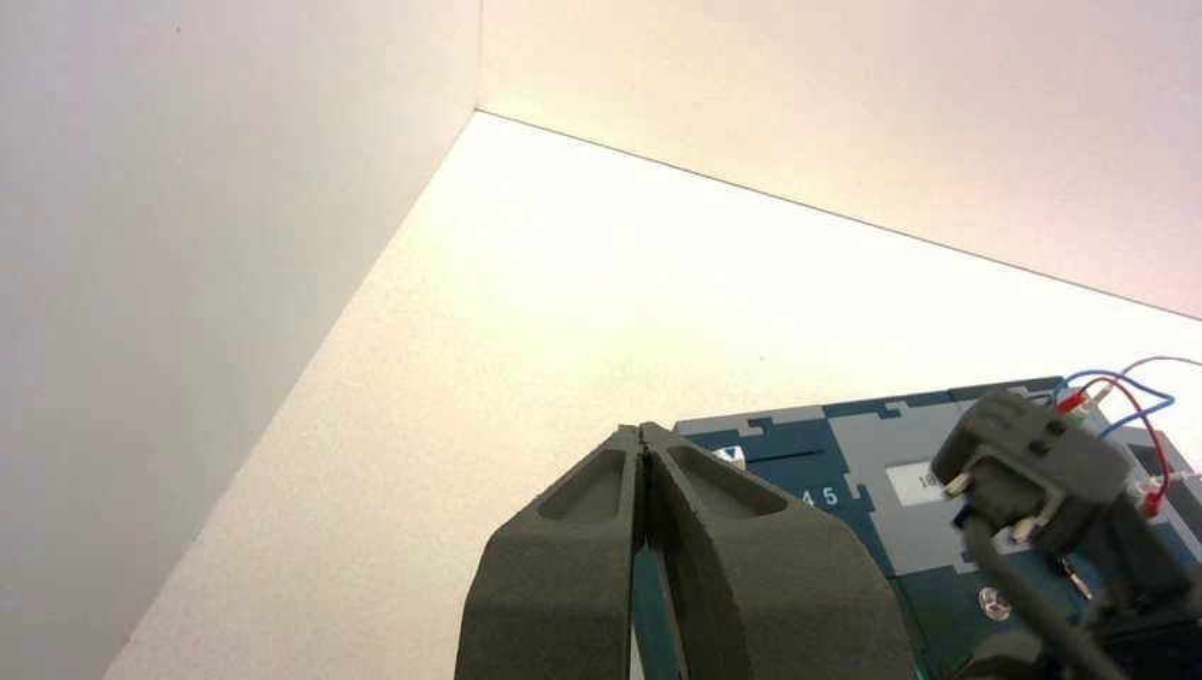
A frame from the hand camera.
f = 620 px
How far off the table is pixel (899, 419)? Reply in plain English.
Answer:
It's 8.4 centimeters up.
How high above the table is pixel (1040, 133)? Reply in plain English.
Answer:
Its height is 13.8 centimeters.
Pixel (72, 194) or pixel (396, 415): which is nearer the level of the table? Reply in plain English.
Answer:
Pixel (396, 415) is lower.
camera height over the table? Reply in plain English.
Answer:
It's 40.7 centimeters up.
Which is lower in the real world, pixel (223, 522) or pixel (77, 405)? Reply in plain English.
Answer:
Pixel (223, 522) is lower.
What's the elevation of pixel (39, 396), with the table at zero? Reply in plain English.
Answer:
It's 15.9 centimeters up.
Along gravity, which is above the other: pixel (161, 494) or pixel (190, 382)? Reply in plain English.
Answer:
Pixel (190, 382) is higher.
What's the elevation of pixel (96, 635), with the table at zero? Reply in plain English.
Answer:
Its height is 2.5 centimeters.
